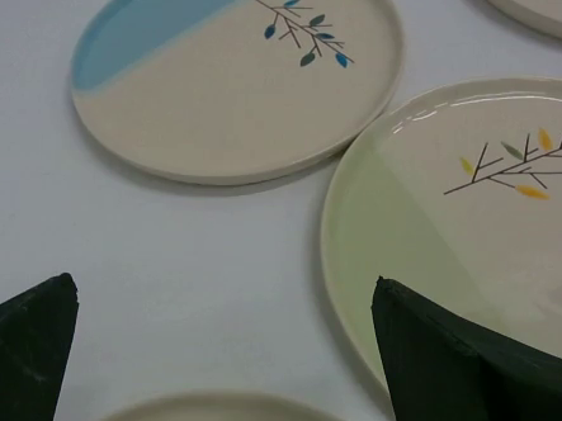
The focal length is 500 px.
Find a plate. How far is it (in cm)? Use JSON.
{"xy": [236, 66], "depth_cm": 30.7}
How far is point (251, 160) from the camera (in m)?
0.266
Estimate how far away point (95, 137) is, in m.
0.284
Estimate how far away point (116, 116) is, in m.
0.296
